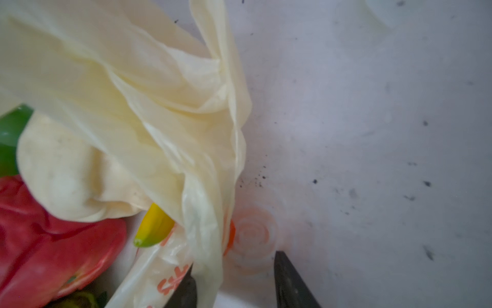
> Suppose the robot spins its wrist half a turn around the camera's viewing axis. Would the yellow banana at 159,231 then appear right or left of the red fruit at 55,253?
left
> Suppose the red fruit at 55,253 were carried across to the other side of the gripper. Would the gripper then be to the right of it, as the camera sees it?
no
